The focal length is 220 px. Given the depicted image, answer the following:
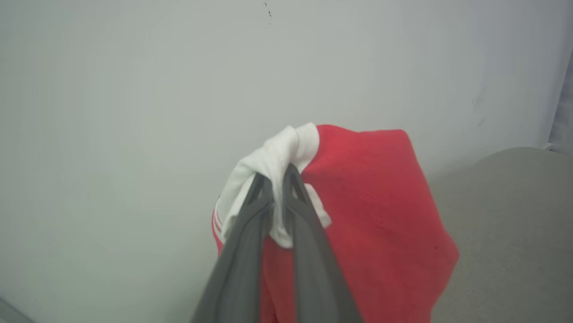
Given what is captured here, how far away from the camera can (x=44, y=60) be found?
28.1 cm
